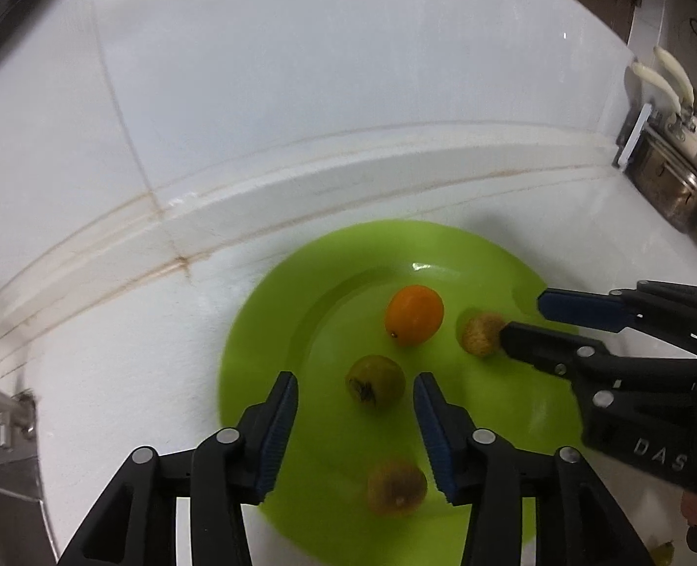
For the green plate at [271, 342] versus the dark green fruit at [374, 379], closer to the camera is the dark green fruit.
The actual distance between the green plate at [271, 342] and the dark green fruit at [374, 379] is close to 6.0 centimeters.
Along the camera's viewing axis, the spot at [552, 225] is 24.5 centimeters out.
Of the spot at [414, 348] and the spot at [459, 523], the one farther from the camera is the spot at [414, 348].
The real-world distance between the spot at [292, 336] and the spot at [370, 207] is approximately 13.5 centimeters.
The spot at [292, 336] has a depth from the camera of 16.0 centimeters.
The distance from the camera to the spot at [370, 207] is 24.5 centimeters.
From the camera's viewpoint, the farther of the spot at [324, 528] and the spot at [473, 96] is the spot at [473, 96].
